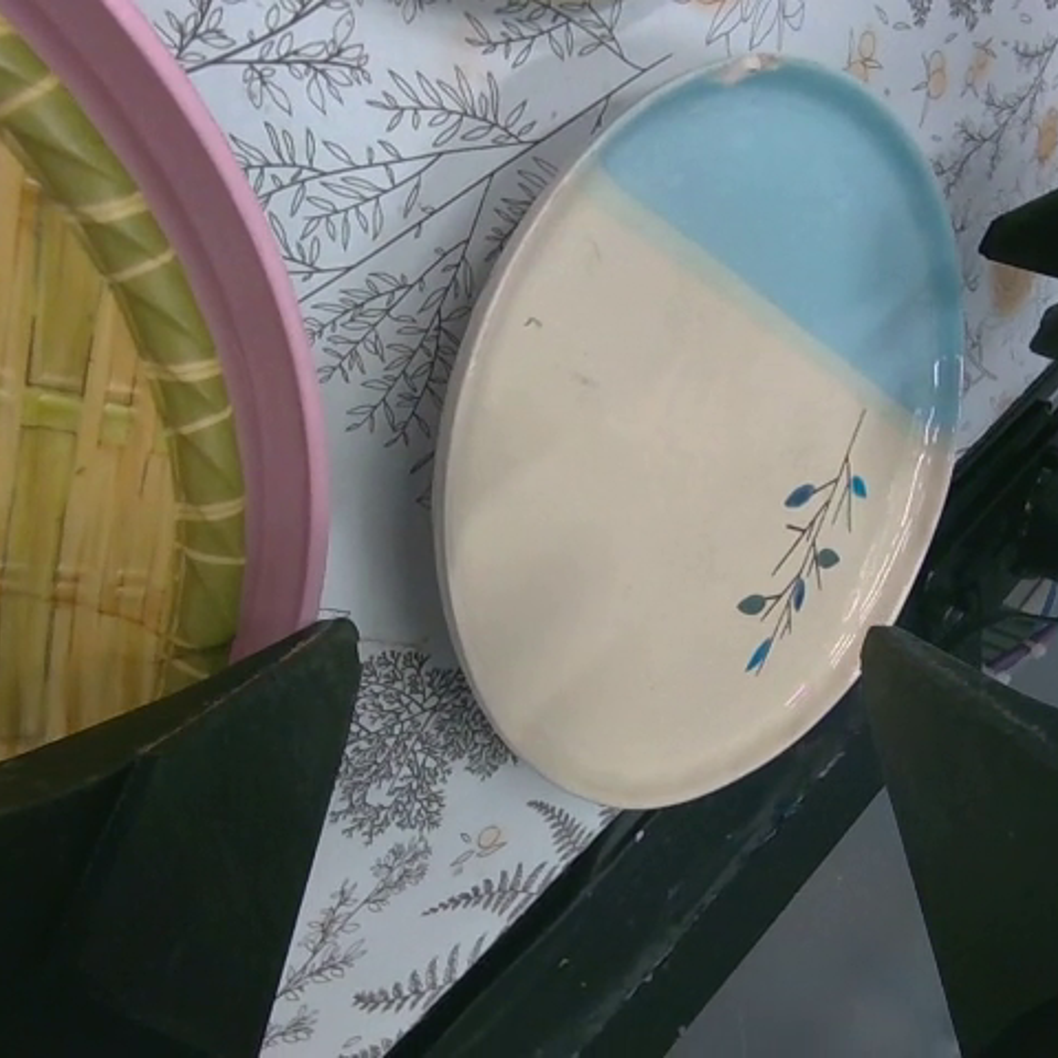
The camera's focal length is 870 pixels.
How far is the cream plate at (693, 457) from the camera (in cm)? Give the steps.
Actual size ~ 19.8 cm
Opposite edges: (558, 782), (844, 78)
Size in the image = sqrt((844 - 558)**2 + (782 - 78)**2) = 760 px
Distance from the camera = focal length * actual size / size in the image = 870 * 19.8 / 760 = 22.7 cm
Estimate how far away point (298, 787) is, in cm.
12.4
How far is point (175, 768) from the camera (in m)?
0.089
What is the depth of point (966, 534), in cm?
40.8
